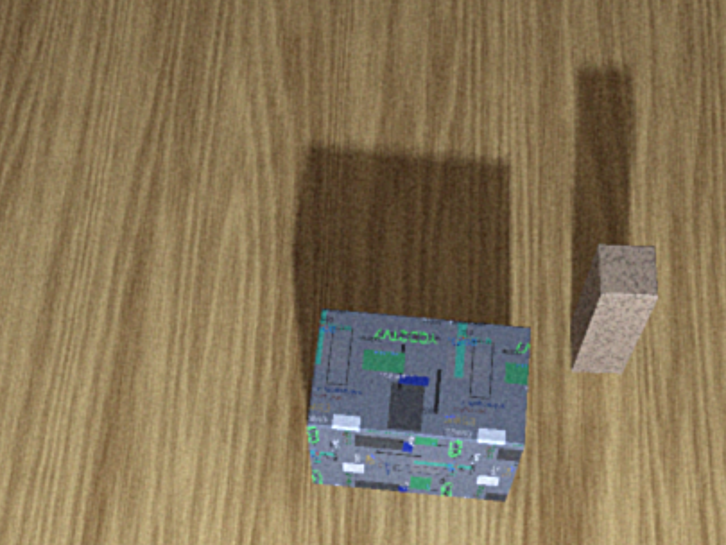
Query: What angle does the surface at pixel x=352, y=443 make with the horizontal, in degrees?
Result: 90°.
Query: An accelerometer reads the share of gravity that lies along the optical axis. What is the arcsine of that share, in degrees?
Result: 63°.
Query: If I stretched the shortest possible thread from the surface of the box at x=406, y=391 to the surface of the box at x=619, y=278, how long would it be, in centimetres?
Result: 3cm.
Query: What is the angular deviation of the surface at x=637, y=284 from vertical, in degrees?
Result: 89°.
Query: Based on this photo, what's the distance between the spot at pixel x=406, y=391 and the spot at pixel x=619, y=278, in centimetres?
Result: 9cm.
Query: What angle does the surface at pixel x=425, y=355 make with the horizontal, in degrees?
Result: 0°.
